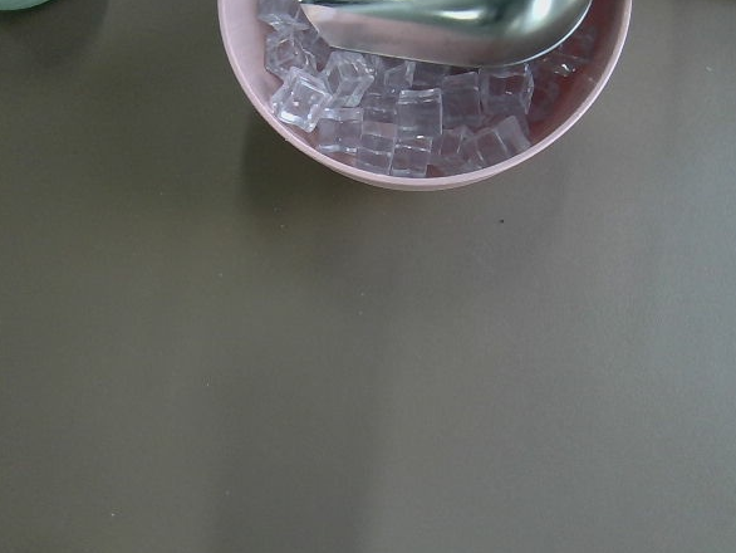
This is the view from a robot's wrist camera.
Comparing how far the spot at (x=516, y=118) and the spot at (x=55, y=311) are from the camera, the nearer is the spot at (x=516, y=118).
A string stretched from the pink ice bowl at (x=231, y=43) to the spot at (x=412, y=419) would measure 23 cm.
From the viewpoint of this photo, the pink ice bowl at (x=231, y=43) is 29 cm away.
